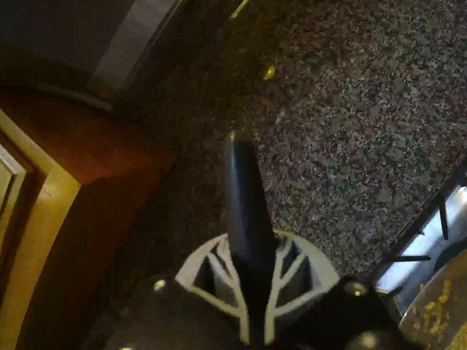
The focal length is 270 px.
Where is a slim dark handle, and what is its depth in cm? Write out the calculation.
Pixel: (252, 239)
Edges: (228, 238), (272, 228)
Size in pixels = √((272 − 228)² + (238 − 228)²) = 45 px
Real size ≈ 1.7 cm
Depth = focal length × real size / size in pixels = 270 × 1.7 / 45 = 10.2 cm
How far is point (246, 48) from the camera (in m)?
0.52
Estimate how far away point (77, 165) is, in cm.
31.9
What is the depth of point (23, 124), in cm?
31.2
